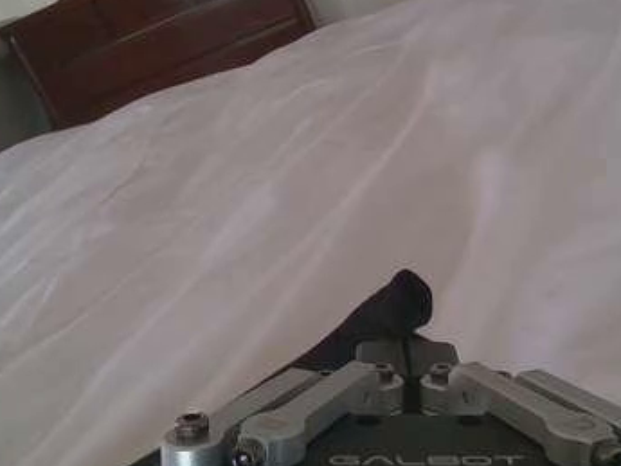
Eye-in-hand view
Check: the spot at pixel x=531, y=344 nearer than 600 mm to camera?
Yes.

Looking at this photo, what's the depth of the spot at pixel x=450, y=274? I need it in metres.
0.40

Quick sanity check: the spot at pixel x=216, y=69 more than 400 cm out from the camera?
No.

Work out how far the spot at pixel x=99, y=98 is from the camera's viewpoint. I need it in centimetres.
293

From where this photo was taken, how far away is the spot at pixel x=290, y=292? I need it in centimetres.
46

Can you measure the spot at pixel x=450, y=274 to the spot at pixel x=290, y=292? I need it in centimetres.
11

